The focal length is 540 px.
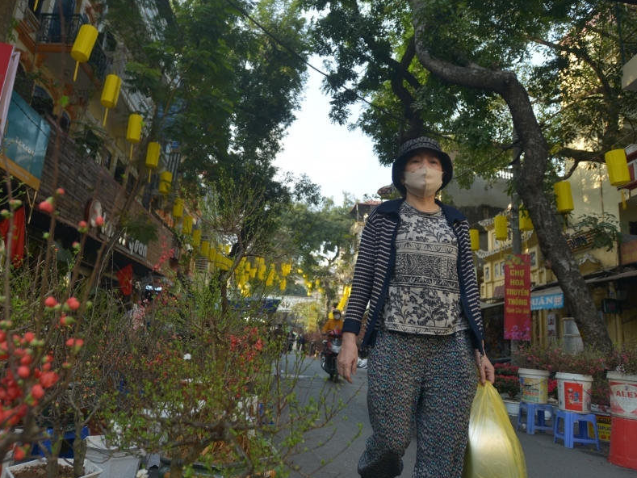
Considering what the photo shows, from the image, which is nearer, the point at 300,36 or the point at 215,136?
the point at 215,136

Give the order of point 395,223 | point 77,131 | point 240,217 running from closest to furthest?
point 395,223, point 240,217, point 77,131

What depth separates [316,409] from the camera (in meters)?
2.18

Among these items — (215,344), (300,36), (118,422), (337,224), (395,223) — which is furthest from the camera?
(337,224)

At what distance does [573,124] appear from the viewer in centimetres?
1502

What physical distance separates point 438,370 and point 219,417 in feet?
3.60

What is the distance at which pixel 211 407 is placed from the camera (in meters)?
2.43

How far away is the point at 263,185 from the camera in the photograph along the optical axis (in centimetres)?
1717

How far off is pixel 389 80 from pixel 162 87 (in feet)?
24.1

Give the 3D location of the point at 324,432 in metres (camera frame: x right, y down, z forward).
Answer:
(0.06, 2.19, 6.09)

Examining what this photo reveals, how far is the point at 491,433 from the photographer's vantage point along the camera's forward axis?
2737 mm

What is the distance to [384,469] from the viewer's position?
2746mm

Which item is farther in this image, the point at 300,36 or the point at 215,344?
the point at 300,36

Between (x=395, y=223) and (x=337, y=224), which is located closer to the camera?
(x=395, y=223)

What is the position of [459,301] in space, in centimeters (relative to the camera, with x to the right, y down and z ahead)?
(74, 33, 287)

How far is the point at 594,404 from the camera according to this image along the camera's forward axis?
7.00 metres

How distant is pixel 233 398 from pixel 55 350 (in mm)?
1195

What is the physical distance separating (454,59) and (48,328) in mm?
10869

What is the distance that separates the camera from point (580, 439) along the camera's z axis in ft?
21.5

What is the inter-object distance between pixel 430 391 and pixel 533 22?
13.1m

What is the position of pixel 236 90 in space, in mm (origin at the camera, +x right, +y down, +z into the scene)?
(-2097, -3782, 13560)

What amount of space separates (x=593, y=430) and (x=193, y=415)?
19.7 ft

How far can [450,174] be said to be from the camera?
3.37 metres
